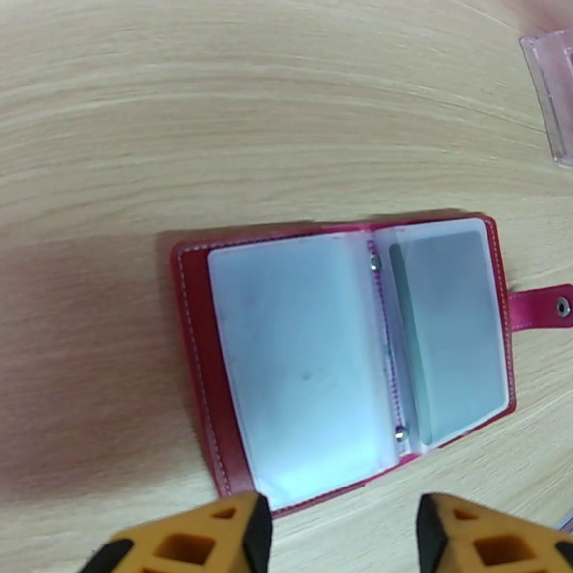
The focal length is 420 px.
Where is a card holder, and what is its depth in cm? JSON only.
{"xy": [348, 347], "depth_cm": 15.2}
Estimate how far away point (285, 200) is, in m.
0.152
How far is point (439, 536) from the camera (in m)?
0.069
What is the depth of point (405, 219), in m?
0.178
